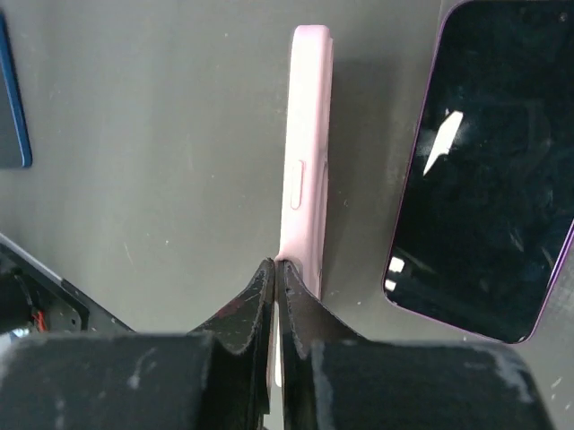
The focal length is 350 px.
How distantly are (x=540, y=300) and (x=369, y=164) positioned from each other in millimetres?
98

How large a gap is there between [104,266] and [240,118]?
20.0 cm

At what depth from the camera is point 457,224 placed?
0.162 meters

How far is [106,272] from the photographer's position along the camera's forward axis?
12.52 inches

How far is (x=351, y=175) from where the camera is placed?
0.191 meters

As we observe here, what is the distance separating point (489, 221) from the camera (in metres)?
0.155

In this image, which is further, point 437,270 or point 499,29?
point 437,270

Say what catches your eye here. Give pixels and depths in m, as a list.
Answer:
- phone (484, 171): 0.152 m
- counter (162, 179): 0.260 m
- pink case (305, 152): 0.127 m

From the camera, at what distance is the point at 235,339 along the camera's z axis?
0.069m

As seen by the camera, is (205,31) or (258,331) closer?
(258,331)

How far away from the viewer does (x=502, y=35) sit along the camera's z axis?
0.140 meters

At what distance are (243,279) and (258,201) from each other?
5.8 centimetres

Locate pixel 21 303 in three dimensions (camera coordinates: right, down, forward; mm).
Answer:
(-274, 88, 359)

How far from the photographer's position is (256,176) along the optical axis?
0.220 metres

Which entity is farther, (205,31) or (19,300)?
(19,300)

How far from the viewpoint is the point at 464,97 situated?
0.150 meters

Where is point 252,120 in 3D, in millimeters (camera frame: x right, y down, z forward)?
(-21, -59, 214)

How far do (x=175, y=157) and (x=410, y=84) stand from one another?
16.2 centimetres
